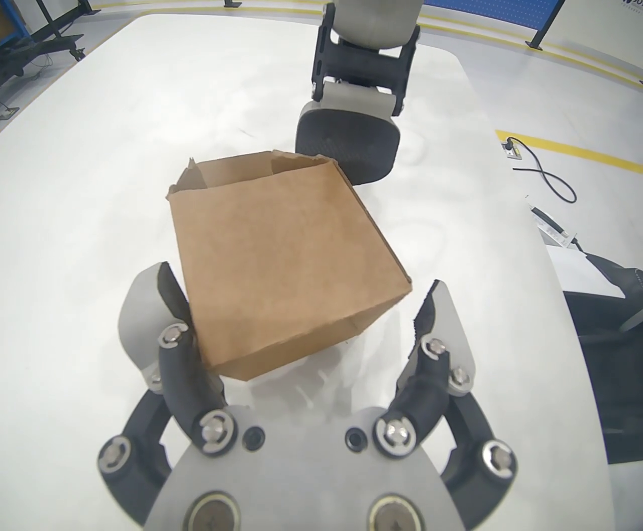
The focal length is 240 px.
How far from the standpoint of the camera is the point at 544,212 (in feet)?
3.34

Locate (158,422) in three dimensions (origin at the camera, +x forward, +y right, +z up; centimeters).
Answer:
(7.4, -4.8, -4.9)

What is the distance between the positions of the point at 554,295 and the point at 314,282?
0.765ft

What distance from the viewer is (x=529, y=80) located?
5.314 feet

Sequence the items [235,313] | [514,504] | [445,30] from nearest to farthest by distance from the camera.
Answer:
[235,313]
[514,504]
[445,30]

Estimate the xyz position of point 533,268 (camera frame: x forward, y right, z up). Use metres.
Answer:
(0.204, 0.202, 0.002)

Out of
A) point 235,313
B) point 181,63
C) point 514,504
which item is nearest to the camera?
point 235,313

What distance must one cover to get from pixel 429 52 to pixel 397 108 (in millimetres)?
439

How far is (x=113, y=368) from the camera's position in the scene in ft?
0.47

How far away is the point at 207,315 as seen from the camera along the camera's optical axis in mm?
83

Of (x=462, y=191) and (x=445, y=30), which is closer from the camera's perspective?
(x=462, y=191)

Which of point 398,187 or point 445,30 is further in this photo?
point 445,30

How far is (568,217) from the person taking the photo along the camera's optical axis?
102.1 cm

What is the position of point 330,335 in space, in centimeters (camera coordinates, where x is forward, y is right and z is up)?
(10.6, 1.1, -2.9)

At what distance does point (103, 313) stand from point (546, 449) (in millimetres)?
306

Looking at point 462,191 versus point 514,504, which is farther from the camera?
point 462,191

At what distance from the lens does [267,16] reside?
6.156ft

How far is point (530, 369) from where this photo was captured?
0.531 ft

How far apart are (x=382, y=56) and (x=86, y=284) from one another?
23.6 centimetres

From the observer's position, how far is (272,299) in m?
0.09

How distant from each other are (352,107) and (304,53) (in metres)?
0.33

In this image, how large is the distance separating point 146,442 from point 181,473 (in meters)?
0.03

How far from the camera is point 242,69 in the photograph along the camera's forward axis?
31.6cm
